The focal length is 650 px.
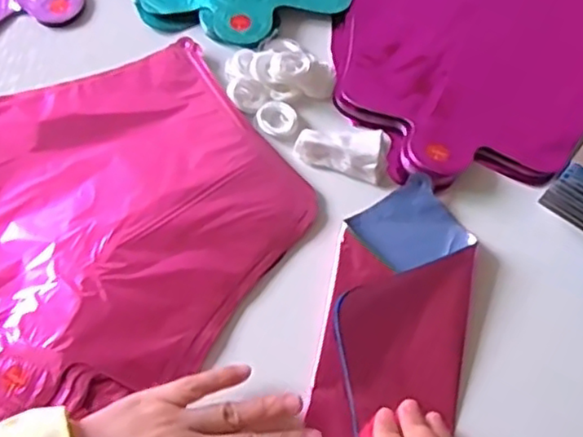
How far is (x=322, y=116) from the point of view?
1.540 feet

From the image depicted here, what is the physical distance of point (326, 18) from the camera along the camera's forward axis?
0.513 metres

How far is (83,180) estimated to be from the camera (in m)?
0.442

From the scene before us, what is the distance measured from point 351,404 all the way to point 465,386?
0.070 m

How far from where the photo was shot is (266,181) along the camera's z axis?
0.442m

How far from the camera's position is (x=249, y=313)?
1.343 ft

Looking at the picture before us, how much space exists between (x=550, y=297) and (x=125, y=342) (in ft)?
0.885

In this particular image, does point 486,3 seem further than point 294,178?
Yes

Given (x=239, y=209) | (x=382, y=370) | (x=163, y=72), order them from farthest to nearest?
(x=163, y=72) → (x=239, y=209) → (x=382, y=370)

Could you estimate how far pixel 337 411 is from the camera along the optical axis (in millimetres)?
384

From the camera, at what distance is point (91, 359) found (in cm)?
38.7

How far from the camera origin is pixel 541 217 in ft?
1.410

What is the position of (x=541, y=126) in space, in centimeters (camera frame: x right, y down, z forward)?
(17.6, -6.4, 45.9)

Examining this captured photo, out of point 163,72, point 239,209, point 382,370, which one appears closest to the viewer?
point 382,370

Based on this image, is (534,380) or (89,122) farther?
(89,122)

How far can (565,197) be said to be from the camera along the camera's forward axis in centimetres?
42.7

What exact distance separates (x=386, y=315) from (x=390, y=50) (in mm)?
203

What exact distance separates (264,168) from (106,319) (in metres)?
0.145

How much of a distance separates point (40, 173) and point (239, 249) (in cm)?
15.2

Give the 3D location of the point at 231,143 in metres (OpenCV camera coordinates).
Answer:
(-0.042, -0.052, 0.451)

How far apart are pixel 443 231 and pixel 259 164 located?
0.435ft

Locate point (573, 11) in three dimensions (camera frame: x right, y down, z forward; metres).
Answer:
(0.217, -0.158, 0.505)

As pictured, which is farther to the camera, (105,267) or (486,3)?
(486,3)
